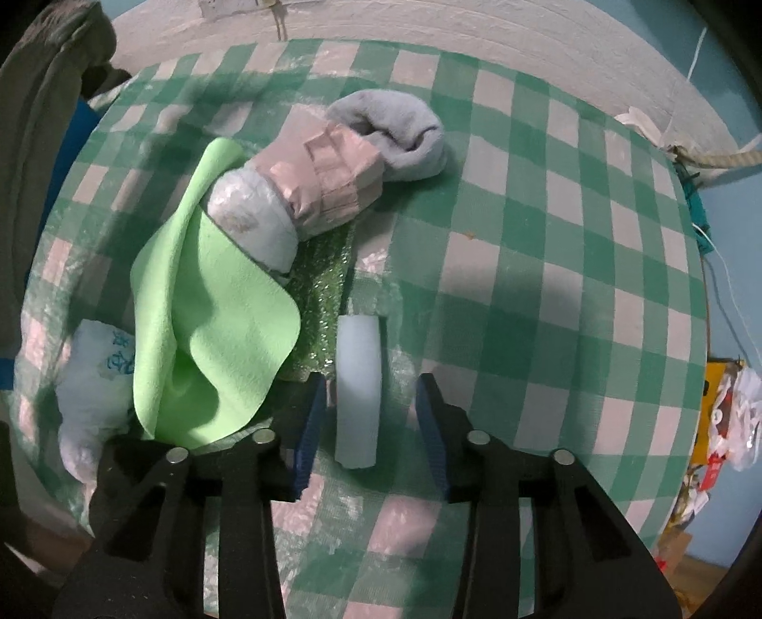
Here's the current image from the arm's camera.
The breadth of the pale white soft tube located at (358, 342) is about 1.9 cm.
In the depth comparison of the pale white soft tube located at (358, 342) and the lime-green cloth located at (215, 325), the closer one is the lime-green cloth.
